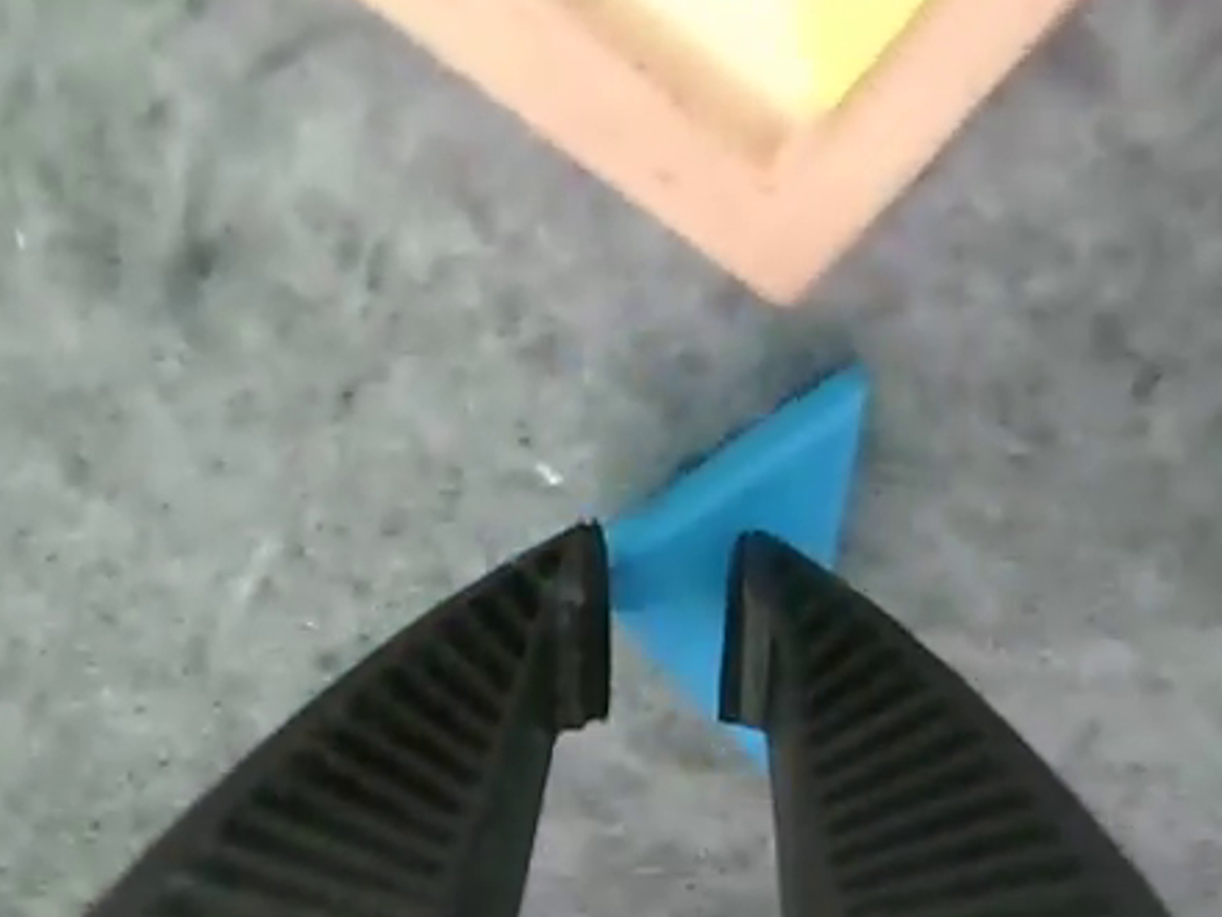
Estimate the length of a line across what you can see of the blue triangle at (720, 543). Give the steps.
Actual size ~ 3.5 cm
Edge pixels: (642, 644), (861, 364)
Apparent size = sqrt((861 - 642)**2 + (644 - 364)**2) = 355 px
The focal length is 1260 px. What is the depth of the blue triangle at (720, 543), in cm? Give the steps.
Depth = focal length * actual size / apparent size = 1260 * 3.5 / 355 = 12.4 cm
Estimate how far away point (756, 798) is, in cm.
14.7
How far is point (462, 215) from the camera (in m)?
0.12
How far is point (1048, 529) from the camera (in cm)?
13.0
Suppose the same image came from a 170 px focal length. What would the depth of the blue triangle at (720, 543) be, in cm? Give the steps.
Depth = focal length * actual size / apparent size = 170 * 3.5 / 355 = 1.7 cm
